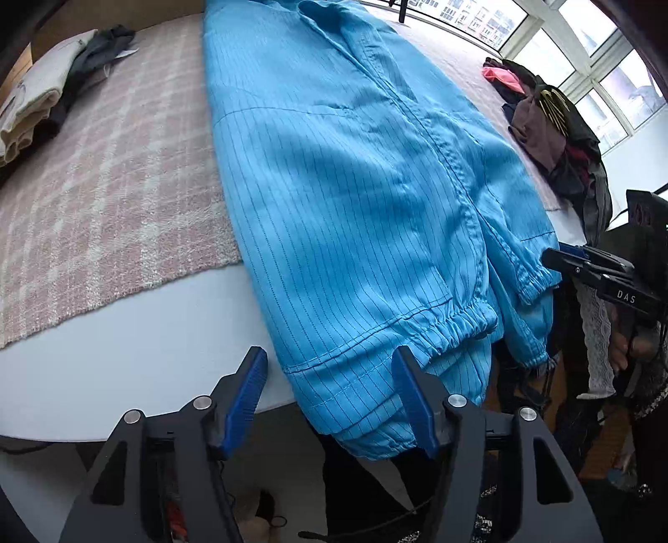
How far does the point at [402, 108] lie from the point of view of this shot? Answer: Around 6.9 inches.
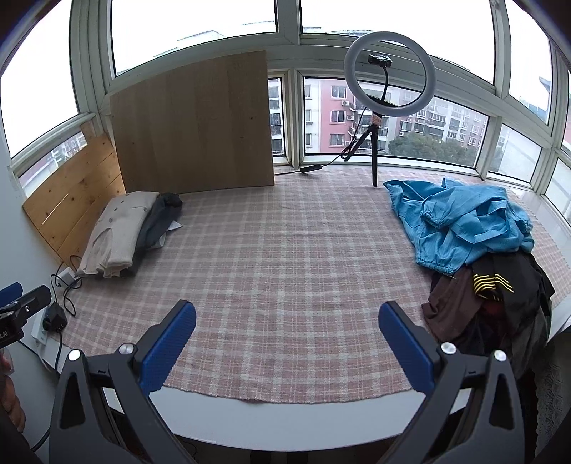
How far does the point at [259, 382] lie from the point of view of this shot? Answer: Around 10.6 inches.
